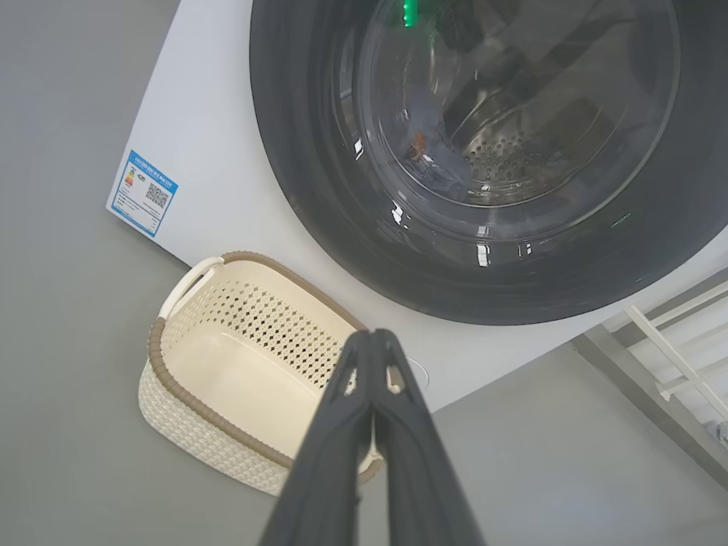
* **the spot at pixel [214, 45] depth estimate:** 15.4 inches
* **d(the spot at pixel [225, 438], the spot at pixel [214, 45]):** 14.9 inches
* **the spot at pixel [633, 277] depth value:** 15.4 inches
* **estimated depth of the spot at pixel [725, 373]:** 51.6 inches
